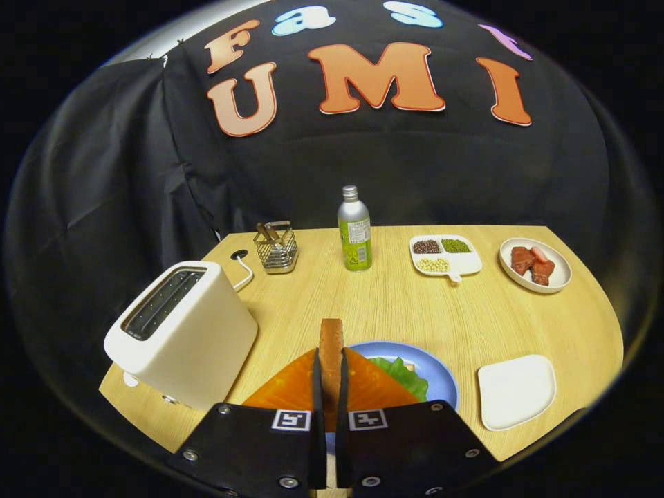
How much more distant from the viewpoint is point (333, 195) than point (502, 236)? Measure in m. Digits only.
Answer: 0.207
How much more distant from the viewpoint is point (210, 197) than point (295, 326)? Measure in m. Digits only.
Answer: 0.523
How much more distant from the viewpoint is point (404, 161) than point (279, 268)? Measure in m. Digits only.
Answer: 0.094
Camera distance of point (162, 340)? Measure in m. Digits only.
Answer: 0.166
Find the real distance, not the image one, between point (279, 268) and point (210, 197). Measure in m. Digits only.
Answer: 0.653
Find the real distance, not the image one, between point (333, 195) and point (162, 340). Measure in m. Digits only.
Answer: 0.695
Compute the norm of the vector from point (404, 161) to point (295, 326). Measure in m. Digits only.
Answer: 0.597
